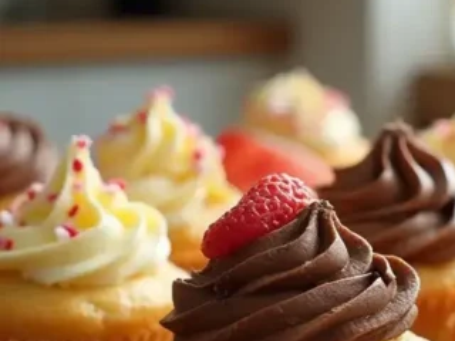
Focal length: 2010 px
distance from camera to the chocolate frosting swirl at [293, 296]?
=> 49.3 centimetres
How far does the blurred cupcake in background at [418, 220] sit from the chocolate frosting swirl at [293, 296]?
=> 10.9 centimetres
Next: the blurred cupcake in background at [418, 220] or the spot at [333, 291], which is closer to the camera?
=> the spot at [333, 291]
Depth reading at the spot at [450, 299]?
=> 60.4 centimetres
